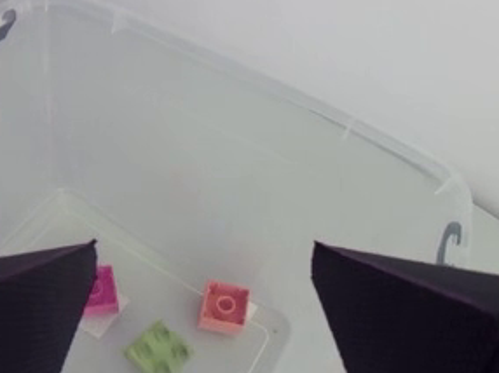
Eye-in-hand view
Q1. Which side of the green brick at column 157, row 352 do I nudge, right or left, so it ends up closer to the middle of the image? Return JSON.
A1. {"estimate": "left"}

Q2. Which direction, left or right, would a camera pan that heads toward the green brick at column 157, row 352? Return JSON.
A2. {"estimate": "left"}

